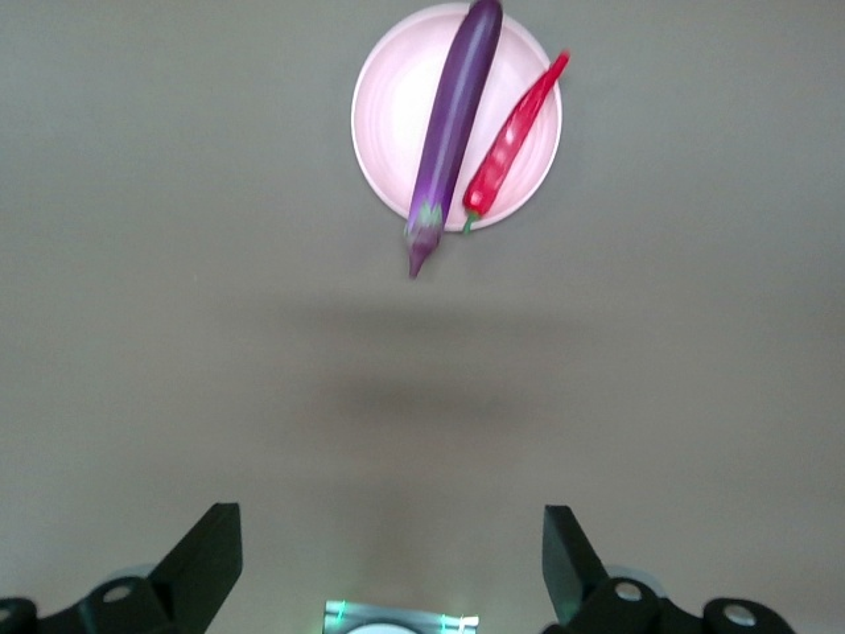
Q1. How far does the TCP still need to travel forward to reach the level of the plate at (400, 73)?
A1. 0.354 m along the approach axis.

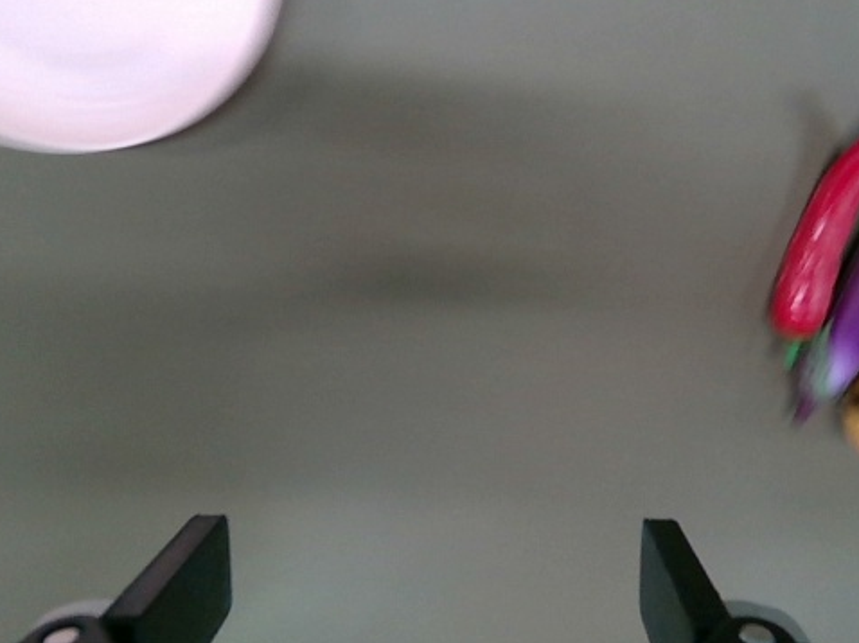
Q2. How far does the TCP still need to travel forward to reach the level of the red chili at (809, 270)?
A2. 0.263 m along the approach axis.

